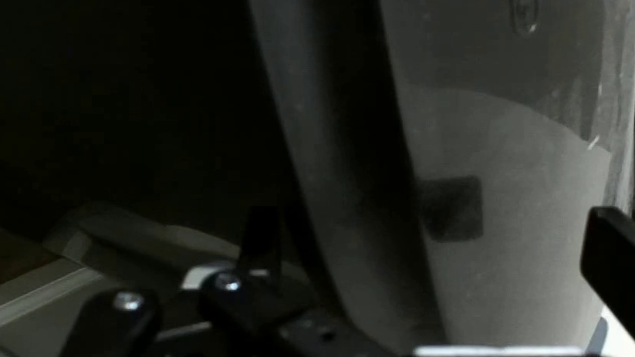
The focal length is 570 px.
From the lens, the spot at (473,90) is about 14.1 cm away.
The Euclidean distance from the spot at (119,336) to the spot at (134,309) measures 0.8 cm.
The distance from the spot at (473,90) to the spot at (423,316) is 6.1 cm.
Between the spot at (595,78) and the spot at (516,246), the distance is 6.9 cm.
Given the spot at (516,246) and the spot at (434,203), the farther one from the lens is the spot at (516,246).
